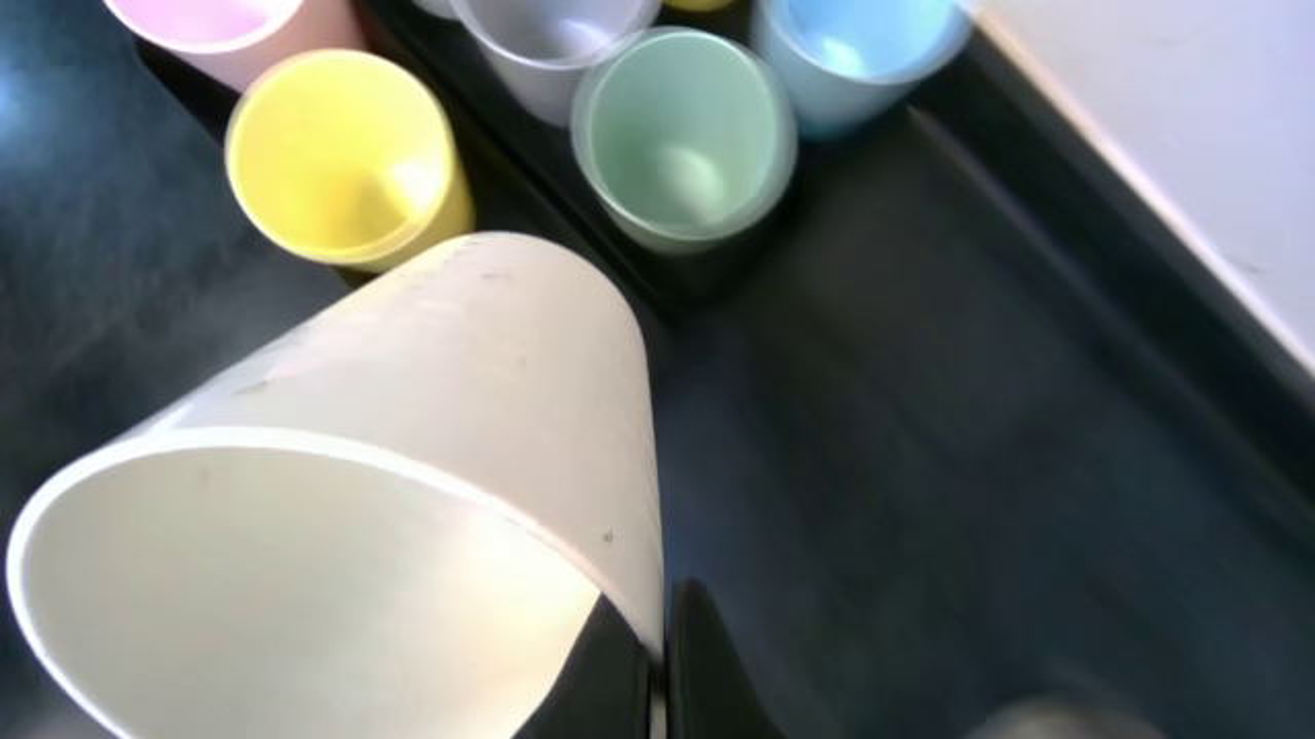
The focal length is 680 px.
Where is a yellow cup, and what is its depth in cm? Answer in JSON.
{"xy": [340, 152], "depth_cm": 26.7}
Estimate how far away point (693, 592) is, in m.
0.09
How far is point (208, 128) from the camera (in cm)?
32.4
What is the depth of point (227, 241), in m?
0.32
